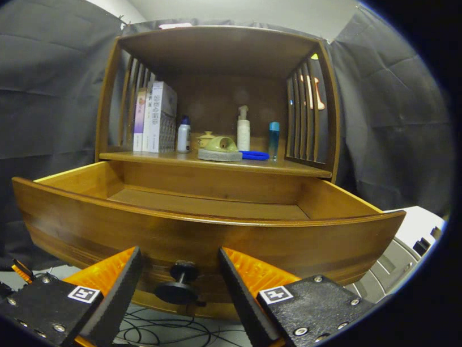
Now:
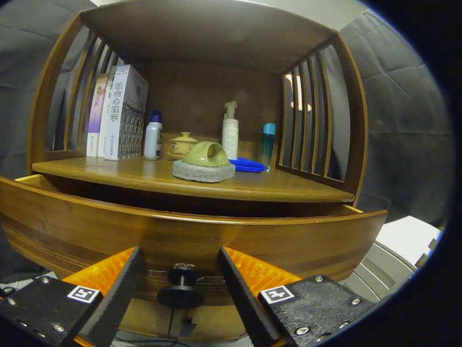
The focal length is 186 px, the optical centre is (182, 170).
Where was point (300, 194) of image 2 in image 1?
[282, 169]
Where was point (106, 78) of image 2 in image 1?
[145, 91]
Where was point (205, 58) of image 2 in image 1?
[221, 71]
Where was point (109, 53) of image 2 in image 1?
[144, 69]
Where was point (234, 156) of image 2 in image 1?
[246, 149]
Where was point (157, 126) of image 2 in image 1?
[186, 127]
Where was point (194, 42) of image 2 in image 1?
[210, 59]
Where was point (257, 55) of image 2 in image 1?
[261, 66]
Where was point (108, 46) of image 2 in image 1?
[143, 64]
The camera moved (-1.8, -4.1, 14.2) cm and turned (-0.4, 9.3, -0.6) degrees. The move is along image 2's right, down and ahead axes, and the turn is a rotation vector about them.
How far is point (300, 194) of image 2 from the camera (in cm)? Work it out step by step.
Same point in image 1: (282, 169)
Lens distortion: too large to triangulate
Depth ≈ 21.0 cm
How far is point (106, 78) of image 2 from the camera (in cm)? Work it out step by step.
Same point in image 1: (145, 91)
Lens distortion: too large to triangulate
Depth ≈ 36.5 cm
